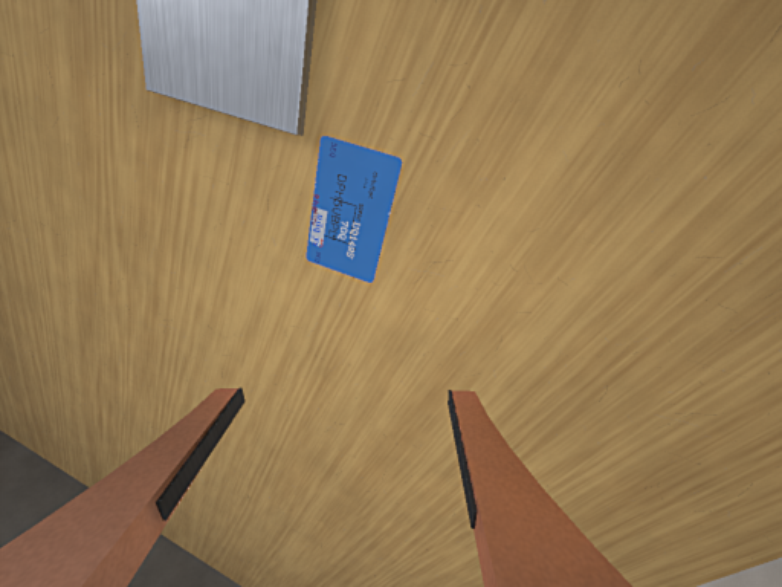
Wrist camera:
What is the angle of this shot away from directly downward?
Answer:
roughly 29°
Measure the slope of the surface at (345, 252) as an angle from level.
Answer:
roughly 0°
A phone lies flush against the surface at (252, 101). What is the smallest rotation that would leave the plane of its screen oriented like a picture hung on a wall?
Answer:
roughly 90°
